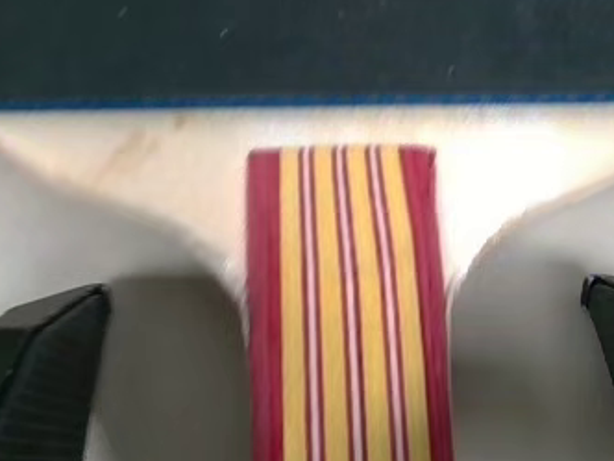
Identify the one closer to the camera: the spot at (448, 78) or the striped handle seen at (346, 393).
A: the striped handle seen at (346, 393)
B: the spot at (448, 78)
A

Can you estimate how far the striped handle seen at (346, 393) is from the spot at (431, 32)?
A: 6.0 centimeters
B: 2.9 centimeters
A

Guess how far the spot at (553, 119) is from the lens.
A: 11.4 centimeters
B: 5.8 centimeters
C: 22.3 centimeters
A

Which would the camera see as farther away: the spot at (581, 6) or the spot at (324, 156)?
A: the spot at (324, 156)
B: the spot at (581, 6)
B

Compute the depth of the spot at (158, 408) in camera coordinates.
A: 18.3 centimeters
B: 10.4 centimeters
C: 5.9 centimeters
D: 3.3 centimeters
B

